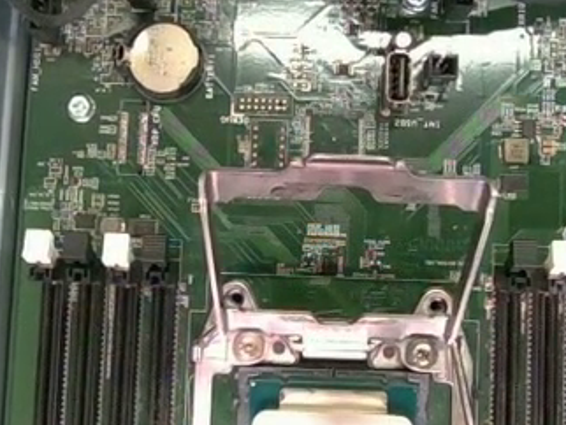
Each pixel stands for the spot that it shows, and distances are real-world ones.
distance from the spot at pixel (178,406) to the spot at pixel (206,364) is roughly 14 millimeters
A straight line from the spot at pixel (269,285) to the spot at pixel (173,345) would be 31 millimeters long.
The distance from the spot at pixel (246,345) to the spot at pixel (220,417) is 21 millimeters.
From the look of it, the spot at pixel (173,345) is 192 millimeters from the camera.
